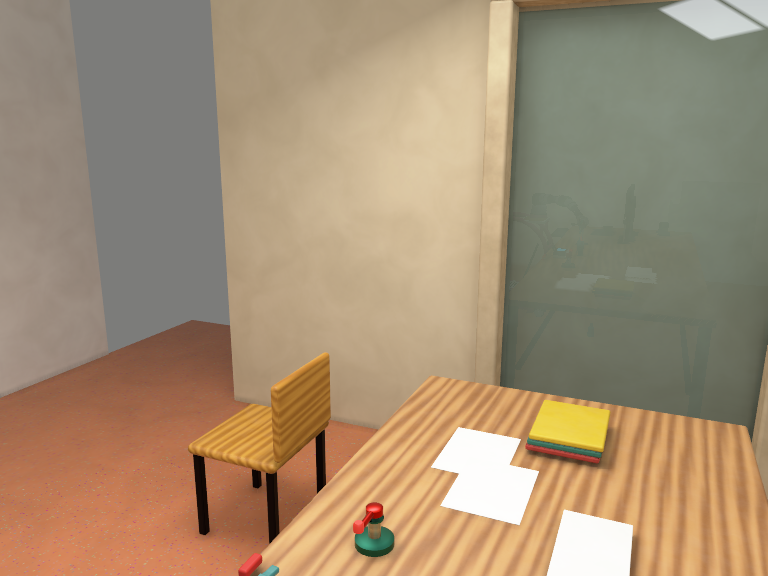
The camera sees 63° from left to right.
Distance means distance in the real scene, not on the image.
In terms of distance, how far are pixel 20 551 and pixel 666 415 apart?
291.8cm

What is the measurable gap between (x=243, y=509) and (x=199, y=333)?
3043mm

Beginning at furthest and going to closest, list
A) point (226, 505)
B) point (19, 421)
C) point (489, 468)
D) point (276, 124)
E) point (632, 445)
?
point (19, 421) > point (276, 124) > point (226, 505) > point (632, 445) > point (489, 468)

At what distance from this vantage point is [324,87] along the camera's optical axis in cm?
367.4

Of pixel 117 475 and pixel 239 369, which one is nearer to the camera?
pixel 117 475

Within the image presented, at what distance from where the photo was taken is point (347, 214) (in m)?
3.800

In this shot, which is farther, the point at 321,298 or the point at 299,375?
the point at 321,298

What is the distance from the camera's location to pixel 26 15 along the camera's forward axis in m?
4.423

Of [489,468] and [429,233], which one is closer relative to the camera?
[489,468]

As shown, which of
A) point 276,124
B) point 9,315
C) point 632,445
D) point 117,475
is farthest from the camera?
point 9,315

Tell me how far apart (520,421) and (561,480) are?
428 millimetres

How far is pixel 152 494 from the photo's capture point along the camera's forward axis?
333.1 centimetres

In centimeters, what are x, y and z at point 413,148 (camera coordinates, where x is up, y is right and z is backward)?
(79.1, 16.7, -354.0)

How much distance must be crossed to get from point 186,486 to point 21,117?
295.1 cm

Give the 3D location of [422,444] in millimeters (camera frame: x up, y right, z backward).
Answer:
(-568, 140, -2267)

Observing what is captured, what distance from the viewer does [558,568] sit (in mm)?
1582

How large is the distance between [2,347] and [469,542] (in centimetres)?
408.9

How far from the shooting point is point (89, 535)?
9.819ft

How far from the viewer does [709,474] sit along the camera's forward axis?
2.073 metres

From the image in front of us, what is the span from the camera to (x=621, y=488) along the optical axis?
6.532 feet

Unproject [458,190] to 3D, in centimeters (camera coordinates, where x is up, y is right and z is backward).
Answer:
(54.5, 41.6, -349.1)

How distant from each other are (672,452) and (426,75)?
2.263m

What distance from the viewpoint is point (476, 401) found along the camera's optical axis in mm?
2629
